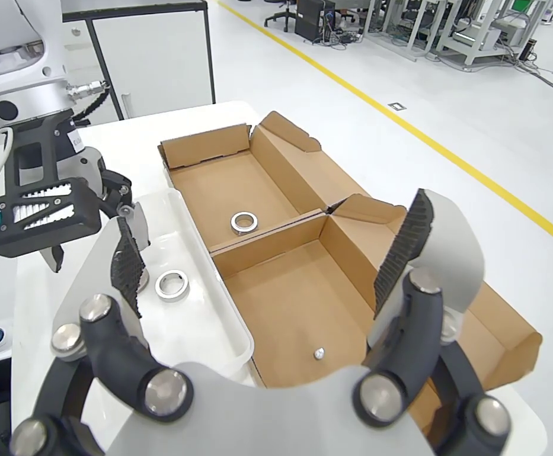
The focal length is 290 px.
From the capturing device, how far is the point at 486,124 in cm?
222.8

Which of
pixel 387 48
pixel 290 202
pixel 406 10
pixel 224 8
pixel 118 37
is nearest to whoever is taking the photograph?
pixel 290 202

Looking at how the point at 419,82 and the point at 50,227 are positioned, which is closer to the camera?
the point at 50,227

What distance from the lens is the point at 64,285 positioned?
0.457 metres

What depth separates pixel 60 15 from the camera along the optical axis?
0.697ft

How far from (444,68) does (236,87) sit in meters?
2.392

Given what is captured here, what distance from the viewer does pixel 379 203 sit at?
0.567 meters

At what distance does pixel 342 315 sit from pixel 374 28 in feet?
14.789

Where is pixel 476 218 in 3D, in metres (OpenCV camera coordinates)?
(1.105, -0.045, 1.552)

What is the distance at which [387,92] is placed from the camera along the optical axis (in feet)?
8.099

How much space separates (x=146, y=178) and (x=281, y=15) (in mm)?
4006

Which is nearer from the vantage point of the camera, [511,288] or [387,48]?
[511,288]

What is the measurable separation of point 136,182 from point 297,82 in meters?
2.316

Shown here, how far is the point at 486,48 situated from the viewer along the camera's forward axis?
2.980m

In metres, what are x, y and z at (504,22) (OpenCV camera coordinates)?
(2.675, -2.393, 2.949)

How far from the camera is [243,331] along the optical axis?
13.25 inches

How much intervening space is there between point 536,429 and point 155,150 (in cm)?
86.6

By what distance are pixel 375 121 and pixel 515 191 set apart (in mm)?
1043

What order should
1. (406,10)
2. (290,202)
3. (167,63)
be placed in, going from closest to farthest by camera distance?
(290,202)
(167,63)
(406,10)

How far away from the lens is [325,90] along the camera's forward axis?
2427 millimetres

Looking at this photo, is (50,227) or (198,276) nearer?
(50,227)

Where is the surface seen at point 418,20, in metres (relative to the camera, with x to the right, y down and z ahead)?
(1.572, -2.311, 2.900)

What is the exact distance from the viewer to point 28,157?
21.9 centimetres
